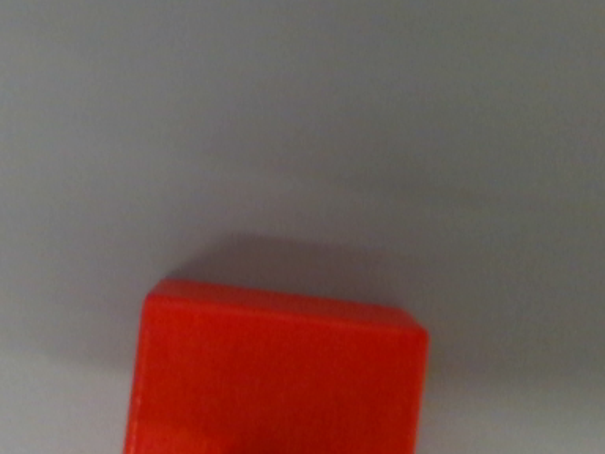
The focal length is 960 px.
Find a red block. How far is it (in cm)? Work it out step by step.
Pixel: (257, 385)
Endpoints: (129, 411), (413, 447)
Span in pixels = sqrt((413 - 129)**2 + (447 - 411)**2) = 286 px
True span ~ 4.3 cm
Depth = focal length * true span / span in pixels = 960 * 4.3 / 286 = 14.4 cm
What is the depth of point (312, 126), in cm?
16.6
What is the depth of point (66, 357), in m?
0.168
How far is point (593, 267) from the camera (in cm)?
16.7
